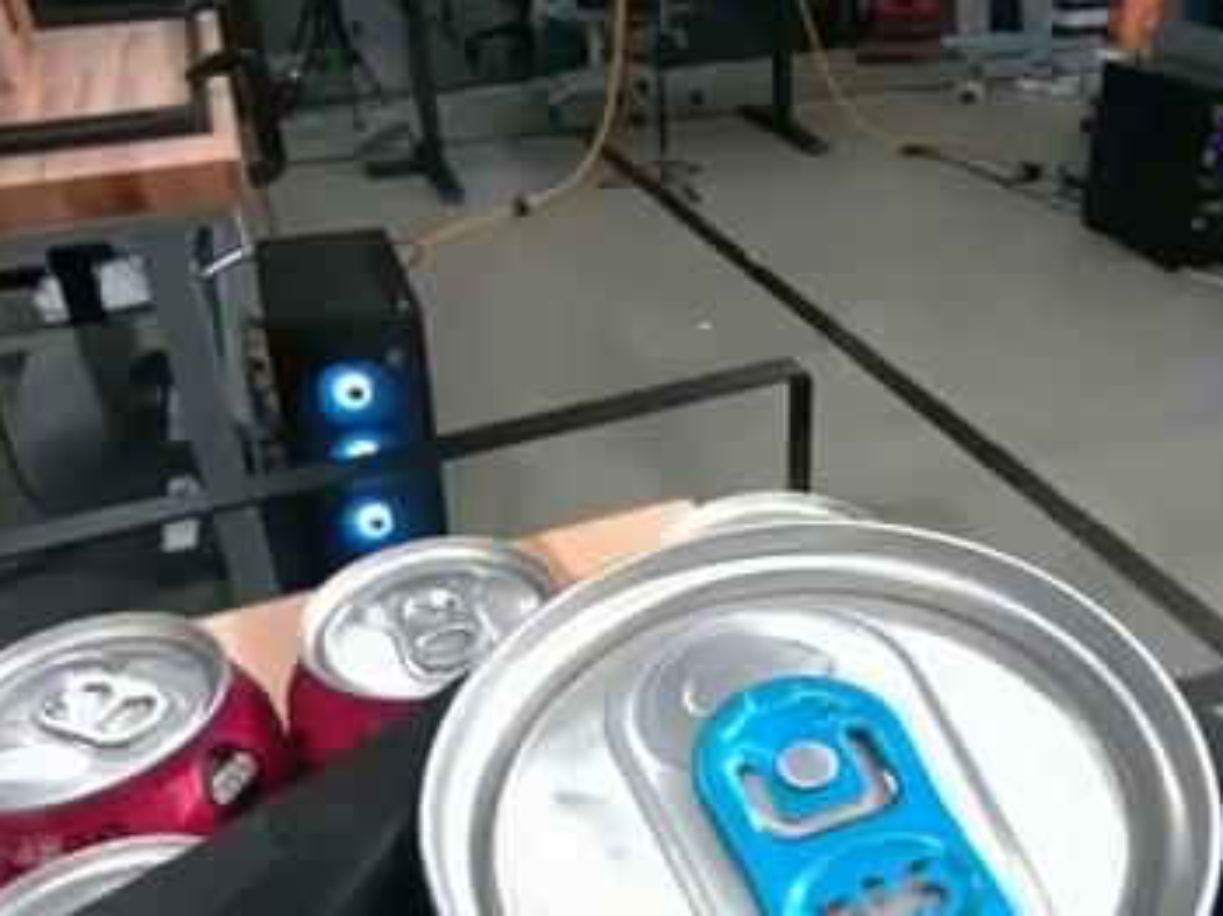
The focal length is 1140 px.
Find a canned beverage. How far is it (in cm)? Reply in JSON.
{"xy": [822, 802], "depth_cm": 7.6}
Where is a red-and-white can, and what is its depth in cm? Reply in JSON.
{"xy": [106, 735], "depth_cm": 20.7}
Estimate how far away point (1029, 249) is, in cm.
329.1
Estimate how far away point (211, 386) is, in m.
1.321
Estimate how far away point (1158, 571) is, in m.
1.945
